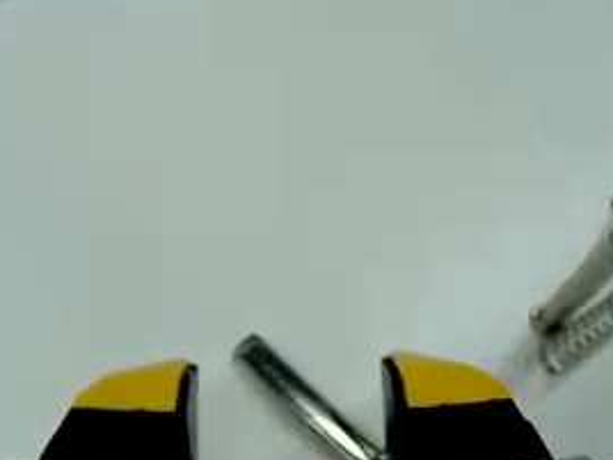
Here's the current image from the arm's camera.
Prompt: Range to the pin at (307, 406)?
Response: The z-distance from the camera to the pin at (307, 406) is 14.4 centimetres.

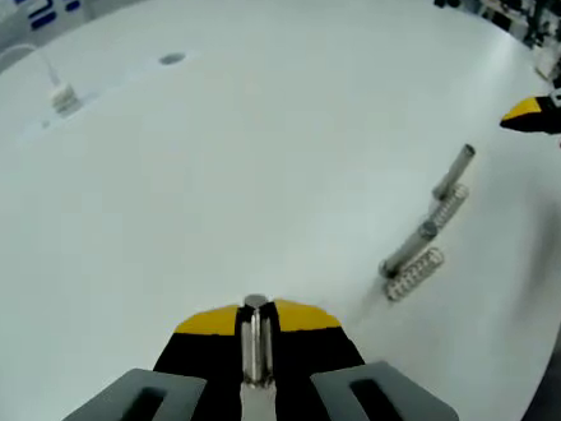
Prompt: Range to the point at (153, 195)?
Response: The z-distance from the camera to the point at (153, 195) is 20.4 centimetres.

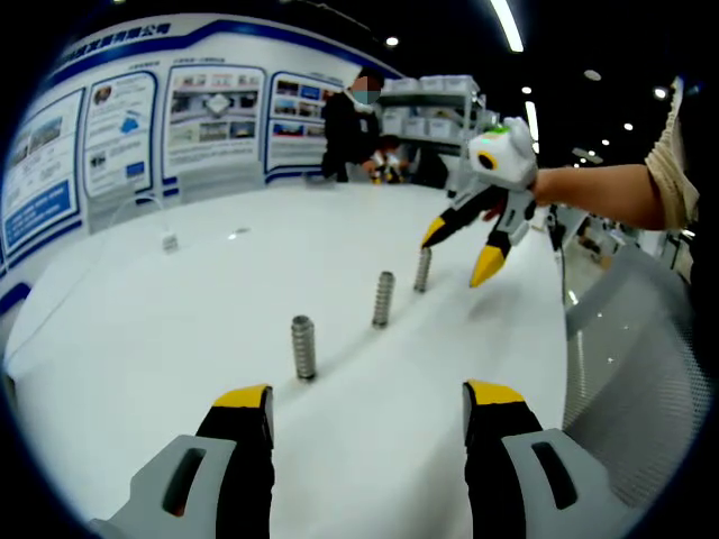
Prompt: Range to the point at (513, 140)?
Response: The z-distance from the camera to the point at (513, 140) is 19.1 centimetres.

